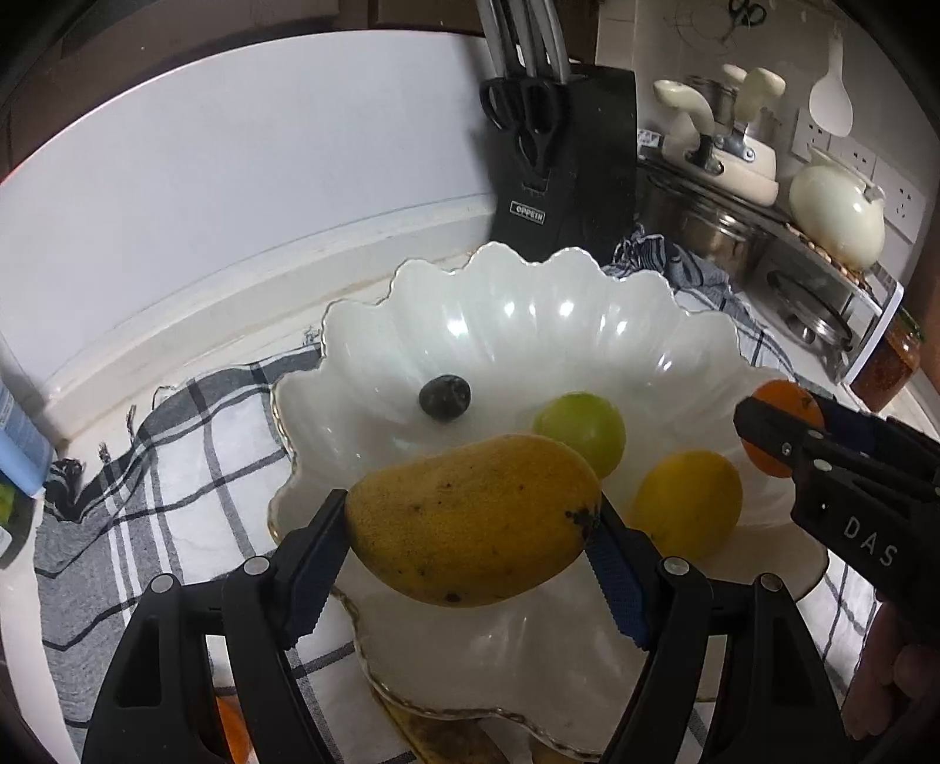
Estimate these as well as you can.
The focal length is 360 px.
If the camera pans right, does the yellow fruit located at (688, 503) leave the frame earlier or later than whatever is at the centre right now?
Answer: later
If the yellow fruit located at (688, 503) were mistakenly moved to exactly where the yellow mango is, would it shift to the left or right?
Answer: left
